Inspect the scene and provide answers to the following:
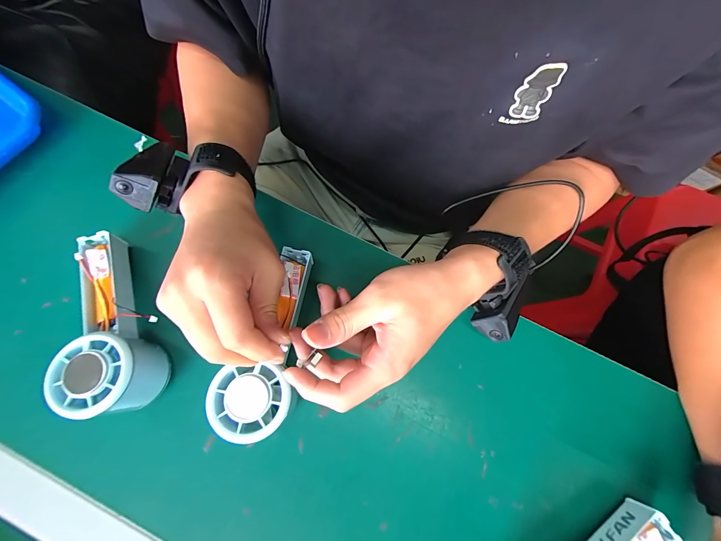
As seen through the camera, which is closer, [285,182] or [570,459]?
[570,459]

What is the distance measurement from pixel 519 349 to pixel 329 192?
333mm

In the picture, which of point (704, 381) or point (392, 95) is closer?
point (392, 95)

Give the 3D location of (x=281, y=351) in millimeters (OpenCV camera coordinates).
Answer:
(-52, 54, 210)

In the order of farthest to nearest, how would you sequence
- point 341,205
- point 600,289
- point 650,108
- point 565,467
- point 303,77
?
point 600,289, point 341,205, point 565,467, point 303,77, point 650,108

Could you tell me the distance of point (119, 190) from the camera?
22.3 cm

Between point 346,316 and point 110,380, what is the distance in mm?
172

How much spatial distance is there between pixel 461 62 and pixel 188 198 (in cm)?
21.4

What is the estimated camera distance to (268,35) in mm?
241

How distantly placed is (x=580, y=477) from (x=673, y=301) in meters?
0.189

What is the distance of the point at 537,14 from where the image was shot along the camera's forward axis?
0.156 meters

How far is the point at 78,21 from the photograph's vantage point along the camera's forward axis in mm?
459

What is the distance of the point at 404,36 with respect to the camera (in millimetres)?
194

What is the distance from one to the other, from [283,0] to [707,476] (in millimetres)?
472

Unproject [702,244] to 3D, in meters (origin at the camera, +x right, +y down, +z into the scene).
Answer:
(0.327, -0.025, 0.302)

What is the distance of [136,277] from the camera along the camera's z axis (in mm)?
285

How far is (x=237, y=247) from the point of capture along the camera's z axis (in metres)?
0.199

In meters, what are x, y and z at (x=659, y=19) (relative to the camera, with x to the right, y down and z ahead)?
(0.146, -0.122, 0.154)

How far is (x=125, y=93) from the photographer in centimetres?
51.4

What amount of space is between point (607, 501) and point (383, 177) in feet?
1.175

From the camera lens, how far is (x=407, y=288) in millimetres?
211

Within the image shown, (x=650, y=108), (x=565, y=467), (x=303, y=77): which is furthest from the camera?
(x=565, y=467)

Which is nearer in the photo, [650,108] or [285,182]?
[650,108]
